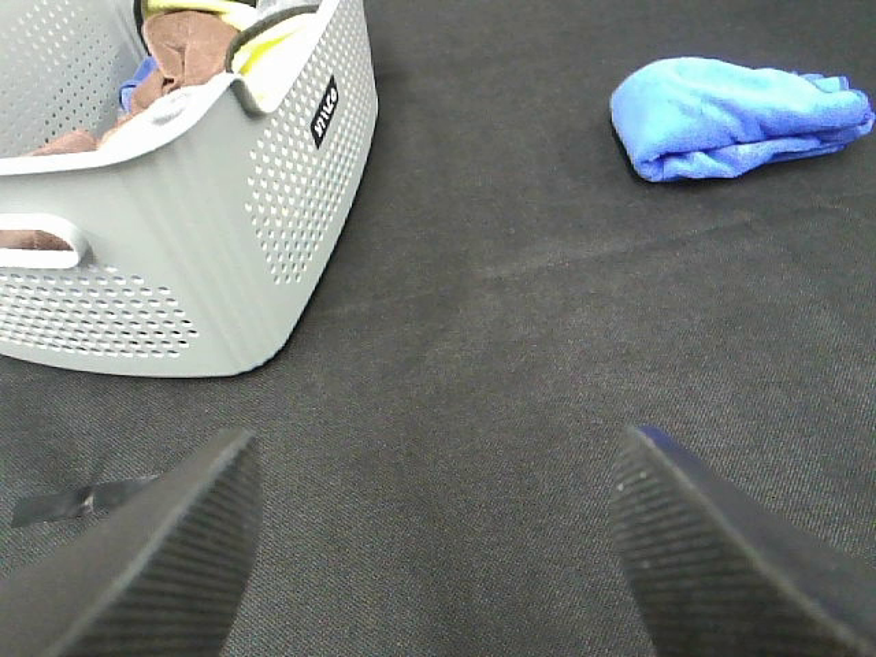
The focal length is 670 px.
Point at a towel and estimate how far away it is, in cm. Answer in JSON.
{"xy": [691, 117], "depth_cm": 49.2}
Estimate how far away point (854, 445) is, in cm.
37.6
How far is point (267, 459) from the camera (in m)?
0.409
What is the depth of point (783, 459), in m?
0.375
